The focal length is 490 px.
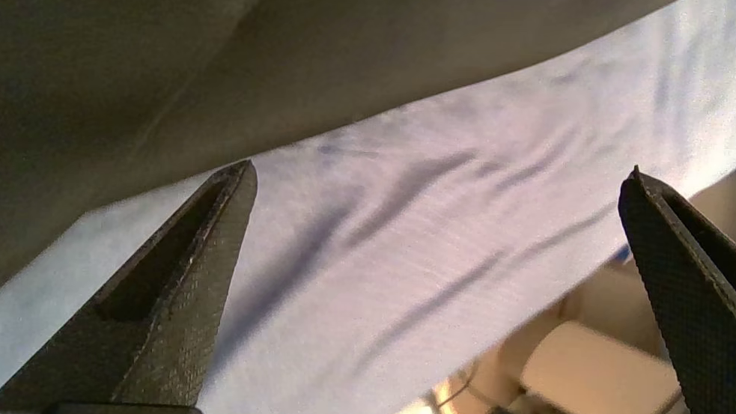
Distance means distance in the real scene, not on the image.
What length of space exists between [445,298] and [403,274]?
0.055 meters

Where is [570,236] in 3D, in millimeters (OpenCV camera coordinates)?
(183, 26, 427)

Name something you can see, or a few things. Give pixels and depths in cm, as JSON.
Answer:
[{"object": "garment", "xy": [145, 34], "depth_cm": 17.1}]

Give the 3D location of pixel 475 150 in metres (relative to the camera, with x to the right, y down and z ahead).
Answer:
(0.069, -0.036, 0.305)

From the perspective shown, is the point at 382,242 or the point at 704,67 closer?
the point at 382,242

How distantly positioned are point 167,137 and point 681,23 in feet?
1.581

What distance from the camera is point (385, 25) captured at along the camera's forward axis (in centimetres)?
23.5

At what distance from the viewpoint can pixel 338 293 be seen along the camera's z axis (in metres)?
0.263

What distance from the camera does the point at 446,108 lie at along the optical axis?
27.5 cm

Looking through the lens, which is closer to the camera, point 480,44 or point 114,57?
point 114,57

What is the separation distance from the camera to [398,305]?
299mm

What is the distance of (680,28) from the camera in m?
0.445

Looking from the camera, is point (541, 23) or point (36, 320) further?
point (541, 23)

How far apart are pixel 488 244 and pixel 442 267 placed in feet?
0.157

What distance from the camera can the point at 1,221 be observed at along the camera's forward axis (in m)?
0.157

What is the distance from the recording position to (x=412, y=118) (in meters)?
0.259

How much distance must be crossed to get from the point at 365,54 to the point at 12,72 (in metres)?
0.137

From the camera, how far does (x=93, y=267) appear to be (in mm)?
188
